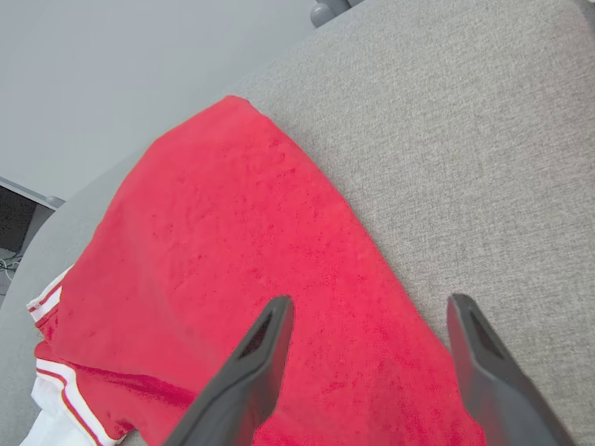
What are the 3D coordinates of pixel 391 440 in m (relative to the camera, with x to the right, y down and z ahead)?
(0.035, 0.083, 0.134)

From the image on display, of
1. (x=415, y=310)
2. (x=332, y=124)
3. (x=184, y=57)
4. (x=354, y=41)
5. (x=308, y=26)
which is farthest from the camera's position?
(x=184, y=57)

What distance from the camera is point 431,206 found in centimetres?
17.8

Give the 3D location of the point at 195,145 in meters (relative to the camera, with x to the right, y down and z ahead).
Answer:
(-0.061, -0.046, 0.255)

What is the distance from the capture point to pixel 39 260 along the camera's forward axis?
1.883 feet

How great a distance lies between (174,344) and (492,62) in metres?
0.231

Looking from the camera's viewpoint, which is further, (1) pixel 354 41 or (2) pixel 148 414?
(1) pixel 354 41

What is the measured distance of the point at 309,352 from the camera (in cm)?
16.9

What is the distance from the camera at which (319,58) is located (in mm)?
329

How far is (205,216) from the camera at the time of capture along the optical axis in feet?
0.753

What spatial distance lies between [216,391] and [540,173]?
14.8 cm

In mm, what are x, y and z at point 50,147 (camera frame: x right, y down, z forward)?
(-579, -174, 1034)

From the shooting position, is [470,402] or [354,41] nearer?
[470,402]

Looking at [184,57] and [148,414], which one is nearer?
[148,414]

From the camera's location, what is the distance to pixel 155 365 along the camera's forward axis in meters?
0.231

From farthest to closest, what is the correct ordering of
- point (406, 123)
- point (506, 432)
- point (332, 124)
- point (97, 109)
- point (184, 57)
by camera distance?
point (97, 109) → point (184, 57) → point (332, 124) → point (406, 123) → point (506, 432)

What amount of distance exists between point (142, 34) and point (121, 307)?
2.095 ft

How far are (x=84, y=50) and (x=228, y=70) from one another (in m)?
0.255

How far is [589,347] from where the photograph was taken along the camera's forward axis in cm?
10.9

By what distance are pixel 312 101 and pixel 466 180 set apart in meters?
0.155

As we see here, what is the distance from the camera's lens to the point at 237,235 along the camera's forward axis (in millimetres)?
217

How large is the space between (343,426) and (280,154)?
0.482ft

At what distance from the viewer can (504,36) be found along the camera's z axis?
0.203 m
